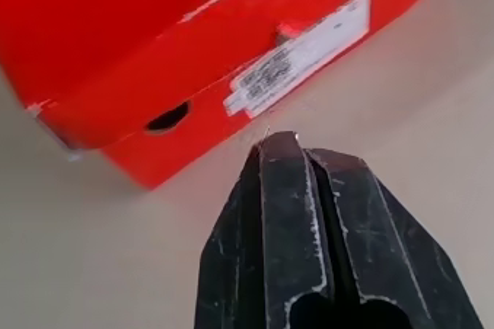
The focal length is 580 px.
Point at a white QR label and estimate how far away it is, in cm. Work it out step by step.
Location: (277, 74)
Endpoints: (228, 110), (369, 4)
Size in pixels = sqrt((369 - 228)^2 + (110 - 4)^2) = 176 px
Actual size ≈ 5.8 cm
Distance from the camera = focal length * actual size / size in pixels = 580 * 5.8 / 176 = 19.1 cm
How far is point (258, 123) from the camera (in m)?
0.20
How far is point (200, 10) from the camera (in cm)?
14.2
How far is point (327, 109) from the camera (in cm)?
20.1
